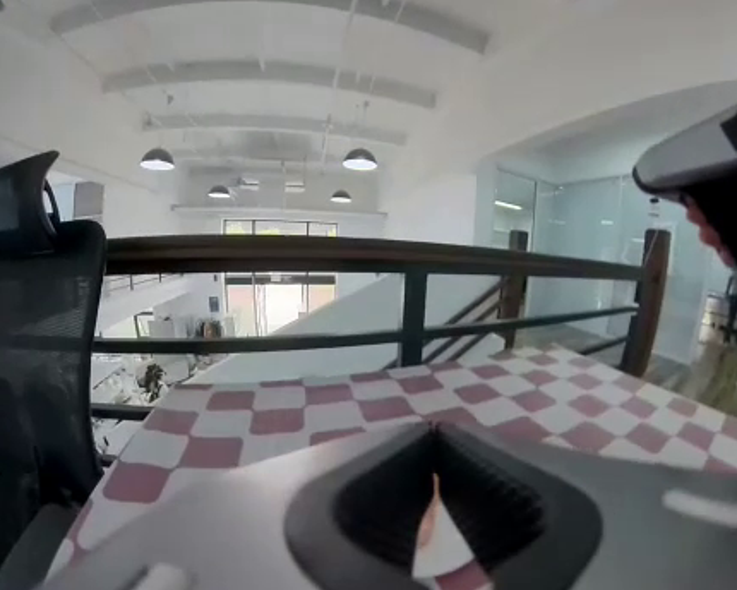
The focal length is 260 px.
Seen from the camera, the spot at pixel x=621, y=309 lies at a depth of 90 centimeters.
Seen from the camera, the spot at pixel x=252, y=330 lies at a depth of 667 centimeters.
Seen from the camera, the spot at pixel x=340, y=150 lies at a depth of 544 centimeters.
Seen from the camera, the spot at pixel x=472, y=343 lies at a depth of 226 centimeters.
